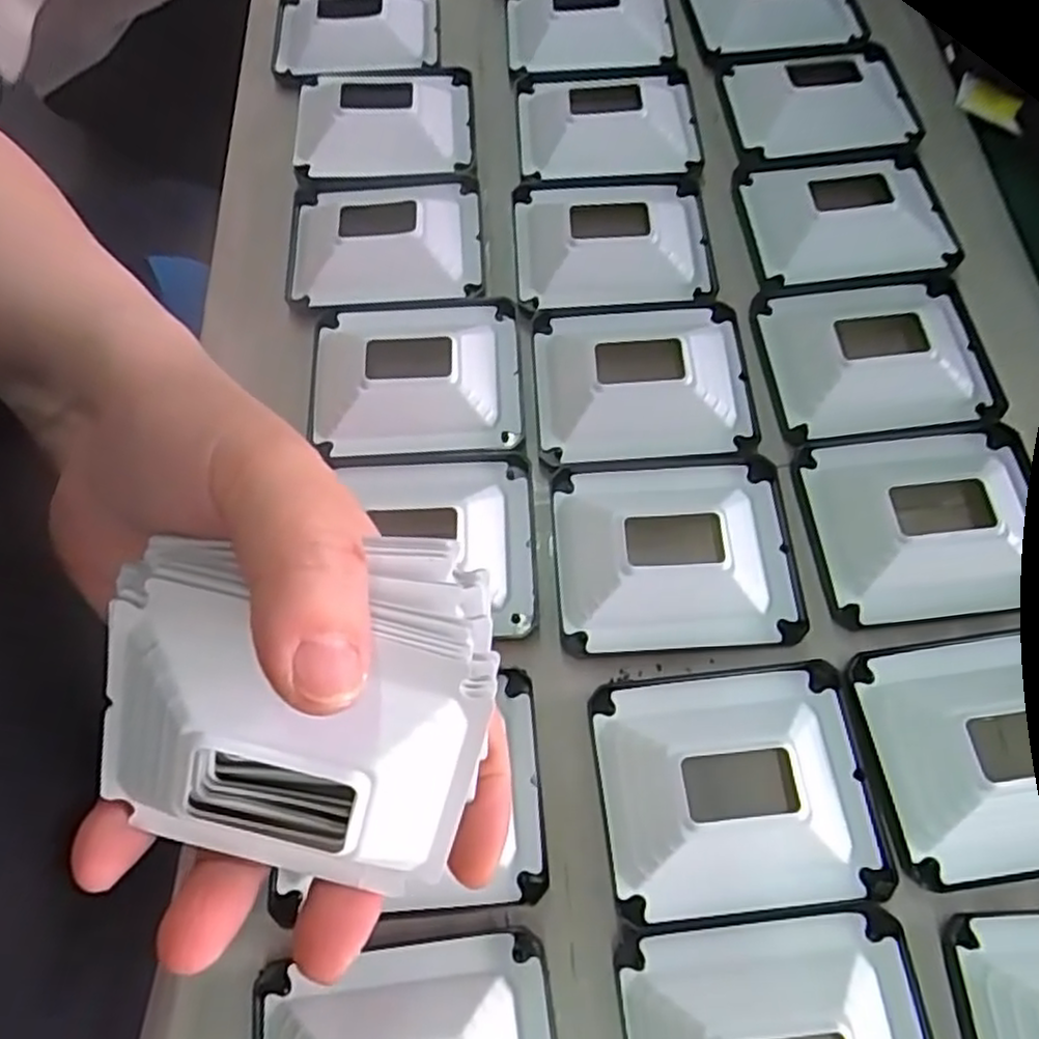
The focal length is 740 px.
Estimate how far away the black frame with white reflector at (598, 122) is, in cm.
33.5
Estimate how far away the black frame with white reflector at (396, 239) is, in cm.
30.2
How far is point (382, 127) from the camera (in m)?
0.32
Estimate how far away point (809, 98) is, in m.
0.33
